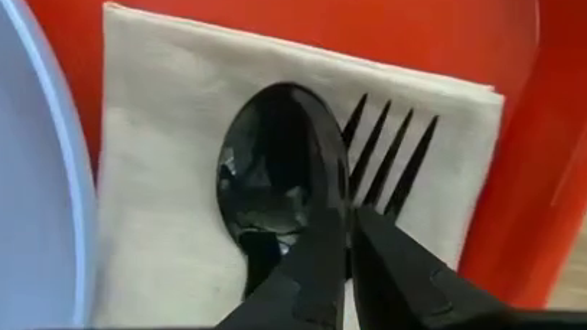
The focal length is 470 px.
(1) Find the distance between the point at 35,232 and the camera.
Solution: 16.6 cm.
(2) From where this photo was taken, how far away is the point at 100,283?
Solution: 16.3 cm.
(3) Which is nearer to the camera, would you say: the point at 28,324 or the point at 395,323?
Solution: The point at 395,323.
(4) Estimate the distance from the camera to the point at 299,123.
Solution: 13.4 cm.
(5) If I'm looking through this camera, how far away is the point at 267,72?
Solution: 14.1 cm.
